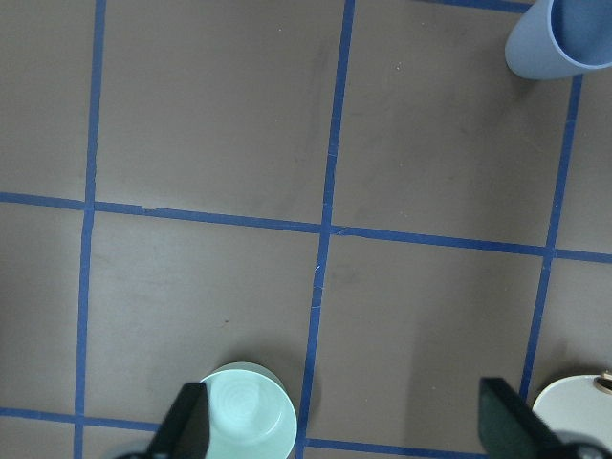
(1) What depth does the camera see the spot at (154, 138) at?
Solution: 0.445 metres
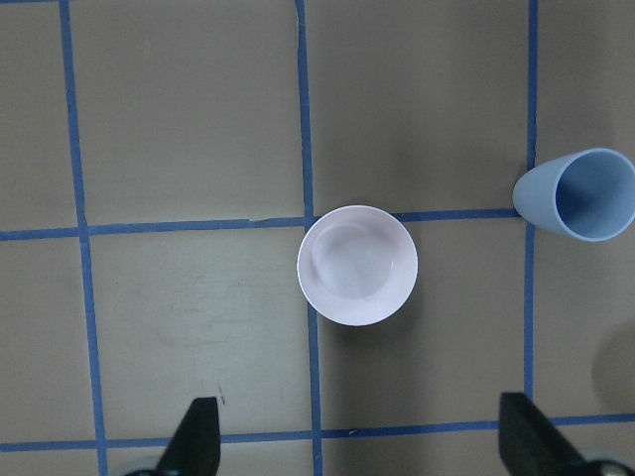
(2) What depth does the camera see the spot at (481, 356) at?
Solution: 0.509 metres
